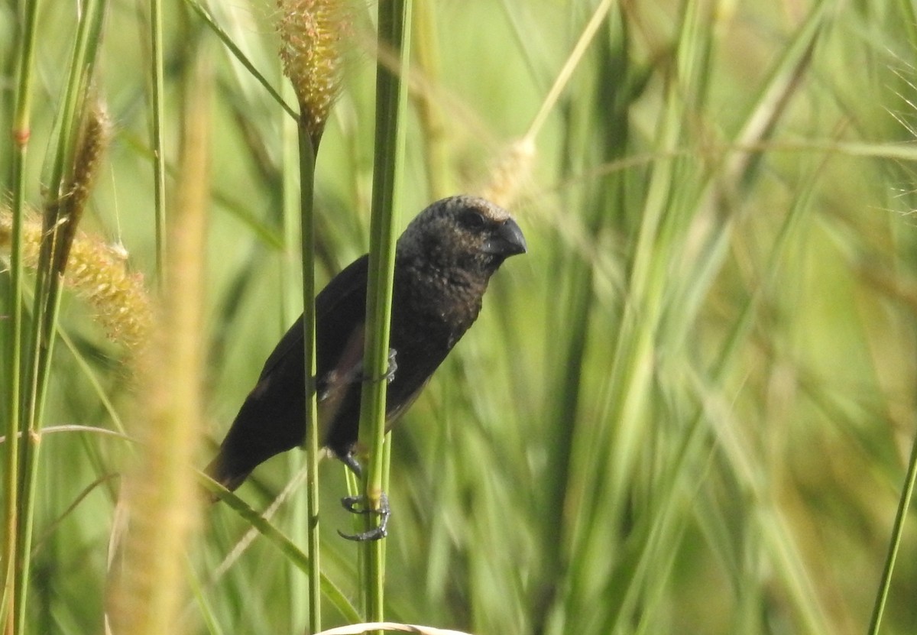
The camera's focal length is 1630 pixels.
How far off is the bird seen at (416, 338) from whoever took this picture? 15.3 in
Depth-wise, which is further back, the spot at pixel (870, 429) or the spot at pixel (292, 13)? the spot at pixel (870, 429)
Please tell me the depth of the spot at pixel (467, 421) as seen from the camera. 14.4 in
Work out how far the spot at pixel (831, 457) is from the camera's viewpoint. 16.2 in
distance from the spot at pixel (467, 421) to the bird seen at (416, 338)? 1.2 in
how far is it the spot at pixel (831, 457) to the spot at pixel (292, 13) 8.6 in
